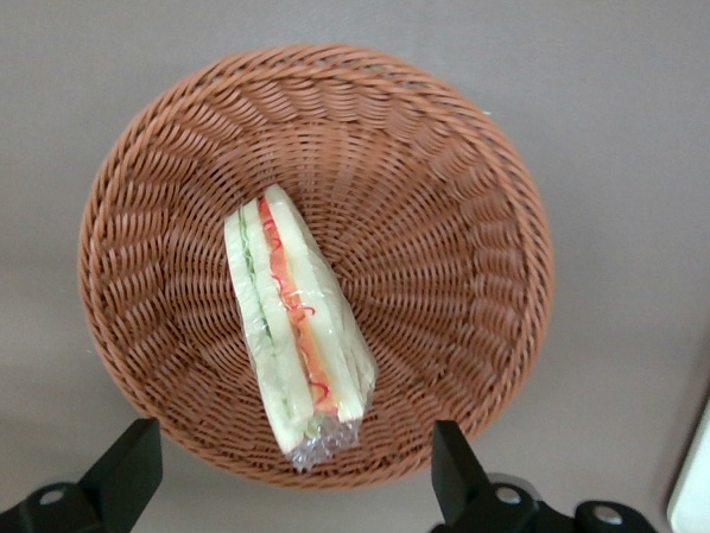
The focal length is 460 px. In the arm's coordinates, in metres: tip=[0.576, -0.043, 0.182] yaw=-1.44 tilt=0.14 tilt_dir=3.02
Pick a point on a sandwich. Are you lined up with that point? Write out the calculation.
Sandwich: pixel (293, 332)
Going straight down, the gripper lands at: (315, 332)
Gap right in the image ≈ -0.012 m
Gap up in the image ≈ -0.001 m
Image right, in the arm's axes = (cos(yaw), sin(yaw)) = (cos(-1.44), sin(-1.44)) = (0.130, -0.991)
Image up, in the arm's axes = (-sin(yaw), cos(yaw)) = (0.991, 0.130)
Move = gap right × image right + gap up × image up = -0.012 × (0.130, -0.991) + (-0.001) × (0.991, 0.130) = (-0.003, 0.012) m
Goal = tip + move = (0.576, -0.043) + (-0.003, 0.012) = (0.573, -0.031) m
Distance to move = √((-0.003)² + 0.012²) = 0.012 m
Lined up (within 0.02 m)? 0.012 < 0.02, so yes
